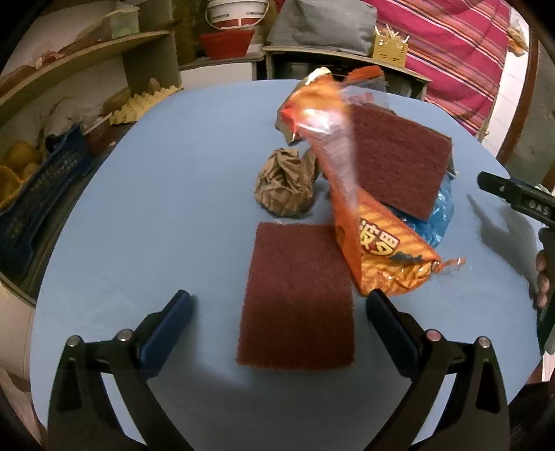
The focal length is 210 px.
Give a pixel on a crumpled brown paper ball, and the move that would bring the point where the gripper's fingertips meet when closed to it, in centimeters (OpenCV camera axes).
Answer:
(284, 183), offset (0.5, -6.4, 0.8)

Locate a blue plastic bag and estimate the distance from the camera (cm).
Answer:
(433,215), 12.7 cm

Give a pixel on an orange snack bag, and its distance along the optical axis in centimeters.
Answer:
(367, 222), 11.3 centimeters

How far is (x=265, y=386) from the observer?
86 millimetres

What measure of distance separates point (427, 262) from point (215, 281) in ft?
0.421

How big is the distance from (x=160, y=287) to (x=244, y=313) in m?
0.060

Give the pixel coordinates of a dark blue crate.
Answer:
(37,194)

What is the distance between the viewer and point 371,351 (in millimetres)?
96

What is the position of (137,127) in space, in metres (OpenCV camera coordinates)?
(-0.241, -0.172, 0.279)

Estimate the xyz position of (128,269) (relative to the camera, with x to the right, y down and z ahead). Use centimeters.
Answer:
(-11.0, 3.0, 12.7)

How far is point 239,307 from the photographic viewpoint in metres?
0.114

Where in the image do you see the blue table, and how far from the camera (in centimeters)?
(138, 207), 16.4 centimeters

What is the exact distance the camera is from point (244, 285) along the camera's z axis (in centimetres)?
12.2

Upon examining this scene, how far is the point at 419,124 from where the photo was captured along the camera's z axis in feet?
0.365

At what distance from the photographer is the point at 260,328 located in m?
0.101

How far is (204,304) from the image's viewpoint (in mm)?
115

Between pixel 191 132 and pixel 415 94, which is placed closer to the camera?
pixel 191 132

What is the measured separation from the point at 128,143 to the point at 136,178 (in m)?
0.115

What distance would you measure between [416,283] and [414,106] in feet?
1.484

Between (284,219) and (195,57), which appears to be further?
(195,57)

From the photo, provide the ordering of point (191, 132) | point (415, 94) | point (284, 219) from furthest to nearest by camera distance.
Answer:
point (415, 94), point (191, 132), point (284, 219)

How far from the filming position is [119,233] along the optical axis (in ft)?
0.483
